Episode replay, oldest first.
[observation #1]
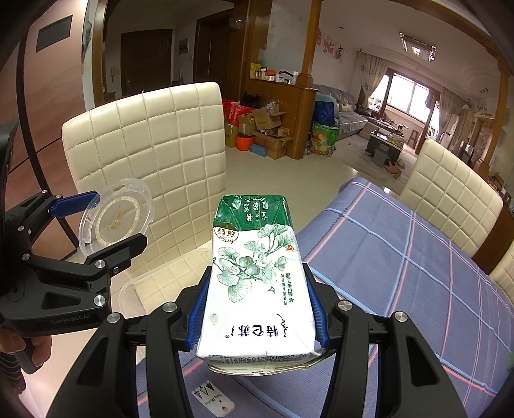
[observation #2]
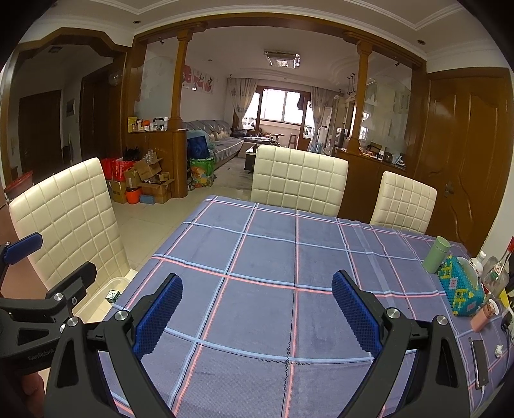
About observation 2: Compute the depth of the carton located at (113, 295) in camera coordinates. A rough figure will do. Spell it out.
Forty-five centimetres
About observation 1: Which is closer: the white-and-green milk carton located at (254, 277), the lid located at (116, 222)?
The white-and-green milk carton
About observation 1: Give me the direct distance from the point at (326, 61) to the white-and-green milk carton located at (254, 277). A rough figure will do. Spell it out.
Four hundred fifty centimetres
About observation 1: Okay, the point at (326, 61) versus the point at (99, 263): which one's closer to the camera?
The point at (99, 263)
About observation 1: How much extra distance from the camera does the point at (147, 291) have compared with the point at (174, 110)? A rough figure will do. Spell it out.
Fourteen centimetres
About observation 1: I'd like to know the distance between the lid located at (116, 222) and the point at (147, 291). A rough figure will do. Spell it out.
Forty-six centimetres
